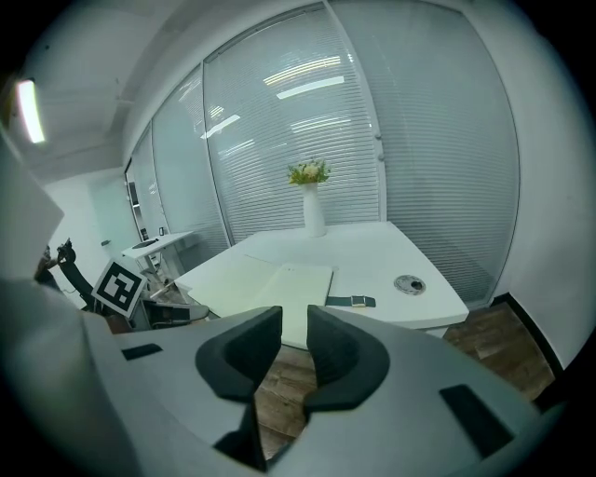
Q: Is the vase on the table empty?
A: No, the vase on the table has flowers in it.
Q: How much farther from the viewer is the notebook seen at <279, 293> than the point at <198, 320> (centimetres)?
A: 8.5 cm
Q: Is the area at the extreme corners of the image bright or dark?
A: Dark
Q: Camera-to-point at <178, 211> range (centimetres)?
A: 118.9 cm
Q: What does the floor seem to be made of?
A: The floor seems to be made of wood or wood-look planks.
